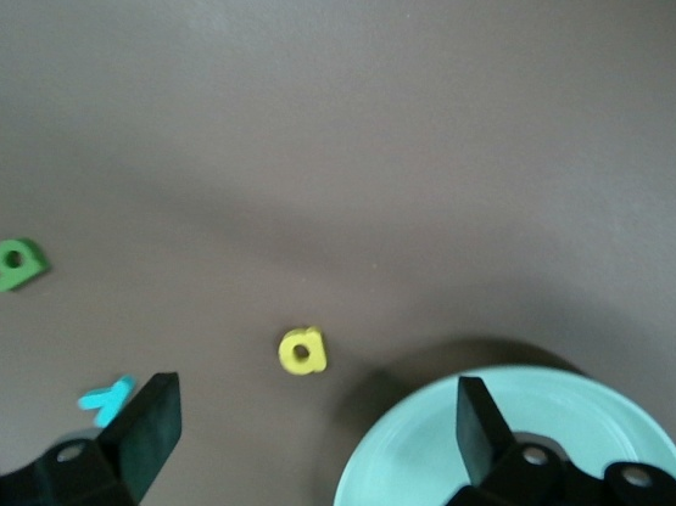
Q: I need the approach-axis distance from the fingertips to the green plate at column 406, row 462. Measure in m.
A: 0.100 meters
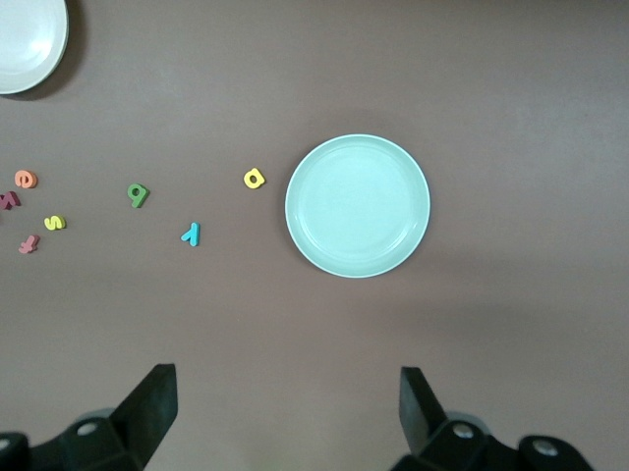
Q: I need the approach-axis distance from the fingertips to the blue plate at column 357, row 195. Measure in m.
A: 0.385 meters
